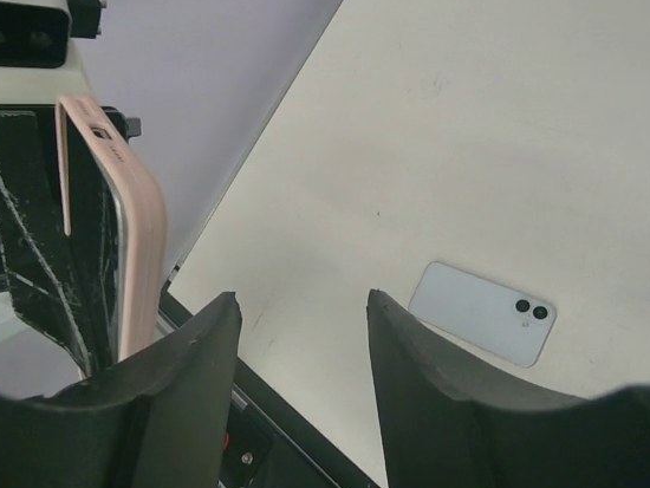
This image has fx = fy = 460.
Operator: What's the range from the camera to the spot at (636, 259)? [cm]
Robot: 45.2 cm
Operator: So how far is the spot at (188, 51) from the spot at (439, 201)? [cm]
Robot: 46.3 cm
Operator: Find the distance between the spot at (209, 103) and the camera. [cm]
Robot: 78.7 cm
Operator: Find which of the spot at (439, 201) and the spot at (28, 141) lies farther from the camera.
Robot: The spot at (439, 201)
